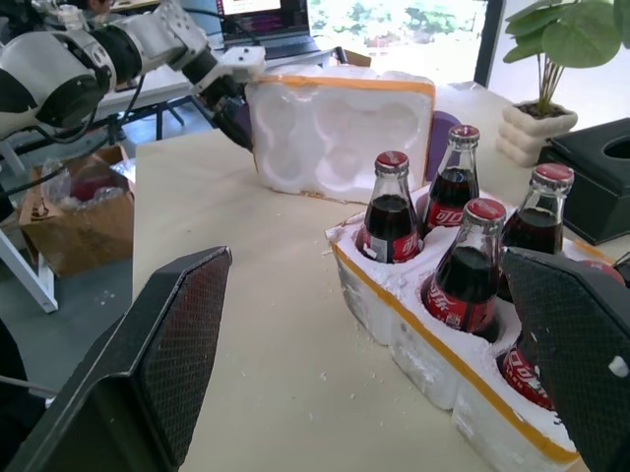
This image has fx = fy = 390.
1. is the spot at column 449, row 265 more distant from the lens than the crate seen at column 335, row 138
Nope.
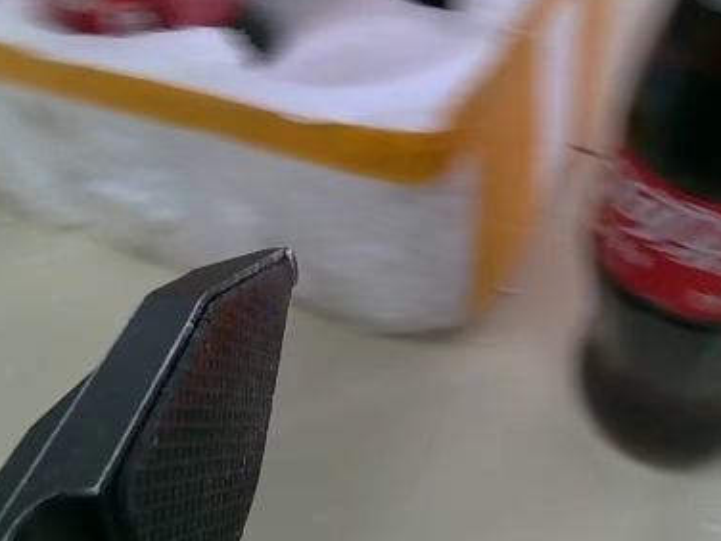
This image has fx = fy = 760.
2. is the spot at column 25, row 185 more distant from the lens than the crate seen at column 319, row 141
Yep.
